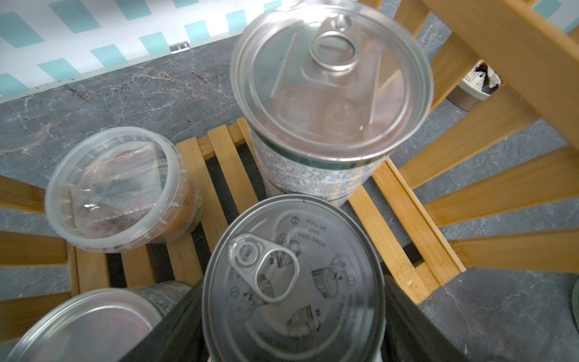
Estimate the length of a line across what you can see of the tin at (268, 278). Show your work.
True size ≈ 7.0 cm
Edges: (204, 278), (383, 278)
Size in the image = 383 − 204 = 179 px
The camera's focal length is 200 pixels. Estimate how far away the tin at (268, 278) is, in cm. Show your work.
Depth = focal length × true size ÷ size in the image = 200 × 7.0 ÷ 179 = 7.8 cm
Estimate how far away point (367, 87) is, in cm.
7.7
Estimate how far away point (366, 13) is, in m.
0.088
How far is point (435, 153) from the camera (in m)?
0.152
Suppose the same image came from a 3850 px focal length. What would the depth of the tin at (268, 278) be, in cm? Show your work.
Depth = focal length × true size ÷ size in the image = 3850 × 7.0 ÷ 179 = 150.6 cm
